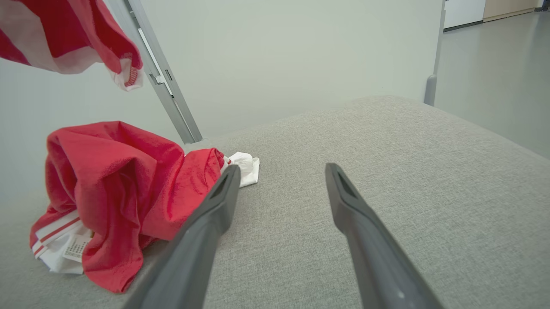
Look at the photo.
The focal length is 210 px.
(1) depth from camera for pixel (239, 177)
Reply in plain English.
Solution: From the lens, pixel (239, 177) is about 10.6 centimetres away.
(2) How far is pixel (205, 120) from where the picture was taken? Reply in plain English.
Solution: The camera's distance to pixel (205, 120) comes out to 77.0 centimetres.
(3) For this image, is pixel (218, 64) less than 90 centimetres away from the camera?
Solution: Yes.
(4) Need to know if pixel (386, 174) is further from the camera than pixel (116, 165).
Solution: Yes.
